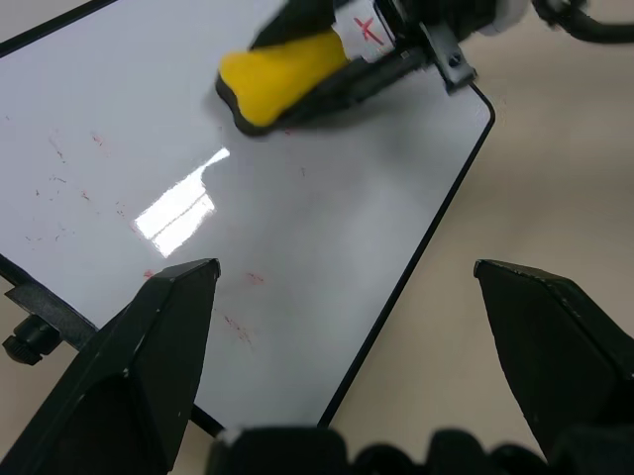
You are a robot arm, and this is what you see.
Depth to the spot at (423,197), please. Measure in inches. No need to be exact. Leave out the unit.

9

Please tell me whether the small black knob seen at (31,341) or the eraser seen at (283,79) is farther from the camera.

eraser

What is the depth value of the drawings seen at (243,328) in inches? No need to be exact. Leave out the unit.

6

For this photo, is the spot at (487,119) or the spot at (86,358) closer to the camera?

spot at (86,358)

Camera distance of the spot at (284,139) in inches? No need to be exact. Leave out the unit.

8

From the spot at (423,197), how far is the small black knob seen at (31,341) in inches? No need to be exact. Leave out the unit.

7

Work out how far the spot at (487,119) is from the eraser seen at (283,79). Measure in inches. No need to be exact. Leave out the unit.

6

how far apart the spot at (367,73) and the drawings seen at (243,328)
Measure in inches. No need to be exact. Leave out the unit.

5

